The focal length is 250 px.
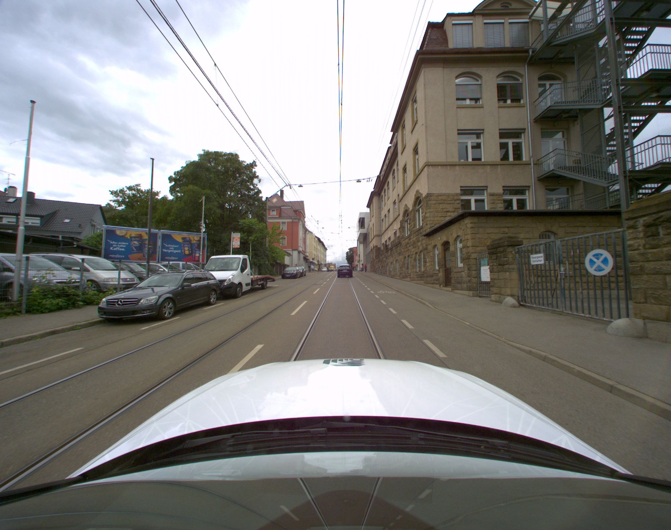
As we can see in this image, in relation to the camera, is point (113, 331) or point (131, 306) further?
point (131, 306)

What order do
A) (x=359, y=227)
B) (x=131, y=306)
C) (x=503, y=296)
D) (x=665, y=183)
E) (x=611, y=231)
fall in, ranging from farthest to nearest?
(x=359, y=227)
(x=665, y=183)
(x=503, y=296)
(x=131, y=306)
(x=611, y=231)

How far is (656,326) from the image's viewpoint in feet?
14.7

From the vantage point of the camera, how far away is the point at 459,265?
12.4m

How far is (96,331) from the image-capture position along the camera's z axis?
21.5 ft

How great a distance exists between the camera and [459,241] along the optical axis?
12.5 meters

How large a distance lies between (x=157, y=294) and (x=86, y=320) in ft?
6.45

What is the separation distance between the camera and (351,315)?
307 inches

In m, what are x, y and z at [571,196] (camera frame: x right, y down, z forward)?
(14.12, -4.02, 15.30)

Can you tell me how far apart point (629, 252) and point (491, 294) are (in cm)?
481

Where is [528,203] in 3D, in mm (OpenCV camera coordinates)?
(12475, -3928, 16621)

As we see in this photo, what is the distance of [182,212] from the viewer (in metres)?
24.7

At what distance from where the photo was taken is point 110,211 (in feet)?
131

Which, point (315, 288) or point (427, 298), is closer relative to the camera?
point (427, 298)

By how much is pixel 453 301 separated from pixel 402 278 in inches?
534

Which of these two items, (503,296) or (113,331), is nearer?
(113,331)

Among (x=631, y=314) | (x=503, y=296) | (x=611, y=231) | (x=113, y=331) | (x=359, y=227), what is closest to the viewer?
(x=631, y=314)

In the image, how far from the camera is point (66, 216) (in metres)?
30.4

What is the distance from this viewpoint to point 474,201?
19921 millimetres

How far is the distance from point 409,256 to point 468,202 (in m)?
6.18

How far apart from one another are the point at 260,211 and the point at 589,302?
31.5m

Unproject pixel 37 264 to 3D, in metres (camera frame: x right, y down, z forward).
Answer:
(-9.26, 0.04, 7.69)

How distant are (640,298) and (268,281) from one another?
1809cm
